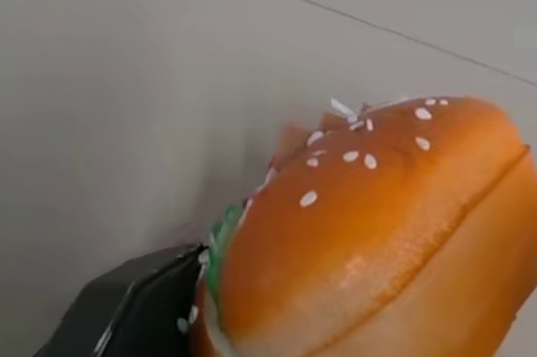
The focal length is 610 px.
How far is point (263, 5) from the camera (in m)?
0.17
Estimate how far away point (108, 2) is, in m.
0.14
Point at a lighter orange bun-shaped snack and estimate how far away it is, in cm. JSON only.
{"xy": [372, 278], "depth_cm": 7.6}
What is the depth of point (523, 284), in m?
0.10
